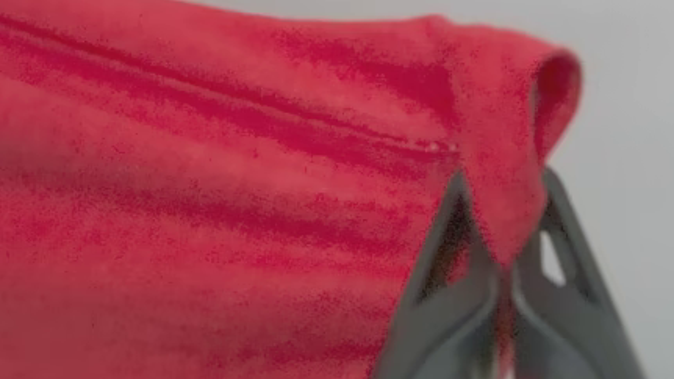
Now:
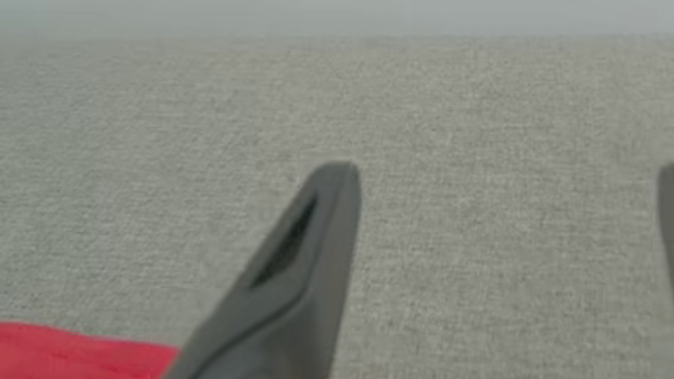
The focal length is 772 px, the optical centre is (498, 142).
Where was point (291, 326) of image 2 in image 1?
on the gripper
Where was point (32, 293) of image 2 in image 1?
out of view
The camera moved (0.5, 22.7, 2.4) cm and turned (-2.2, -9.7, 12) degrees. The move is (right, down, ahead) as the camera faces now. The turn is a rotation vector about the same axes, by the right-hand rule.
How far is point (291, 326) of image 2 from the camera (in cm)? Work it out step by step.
Same point in image 1: it moves with the camera, so can't triangulate
Estimated depth ≈ 8.2 cm
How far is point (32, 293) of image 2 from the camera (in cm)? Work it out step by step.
Same point in image 1: out of view, so can't triangulate
Estimated depth ≈ 26.1 cm
